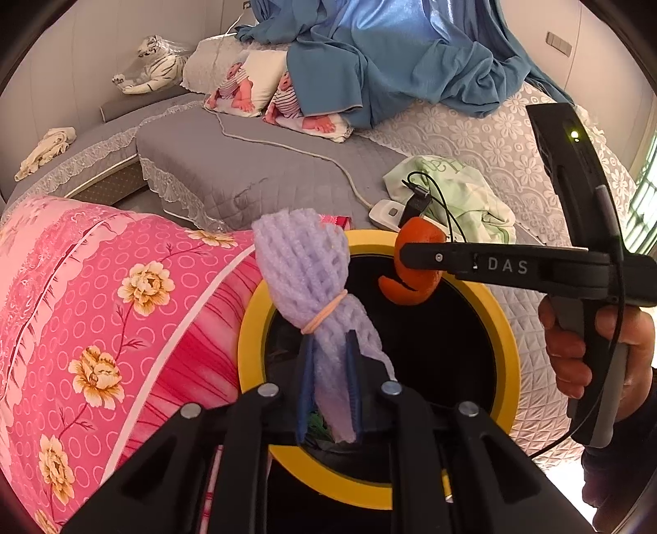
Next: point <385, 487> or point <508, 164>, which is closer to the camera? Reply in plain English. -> Pretty sure it's point <385, 487>.
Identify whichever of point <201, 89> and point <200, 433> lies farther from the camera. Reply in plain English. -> Point <201, 89> lies farther out.
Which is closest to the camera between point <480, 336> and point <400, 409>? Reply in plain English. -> That's point <400, 409>.
